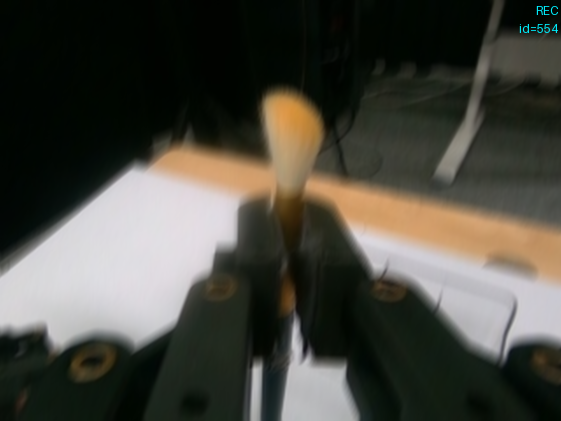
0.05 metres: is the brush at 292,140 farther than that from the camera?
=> yes
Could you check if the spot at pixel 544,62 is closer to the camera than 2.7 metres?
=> yes
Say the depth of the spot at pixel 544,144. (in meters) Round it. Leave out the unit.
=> 1.57
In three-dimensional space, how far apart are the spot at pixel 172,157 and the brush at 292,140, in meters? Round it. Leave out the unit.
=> 0.62
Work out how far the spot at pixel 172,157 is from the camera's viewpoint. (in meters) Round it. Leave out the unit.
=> 0.67
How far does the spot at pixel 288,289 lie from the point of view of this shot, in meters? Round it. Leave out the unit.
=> 0.09
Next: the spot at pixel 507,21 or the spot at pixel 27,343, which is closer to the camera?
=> spot at pixel 27,343
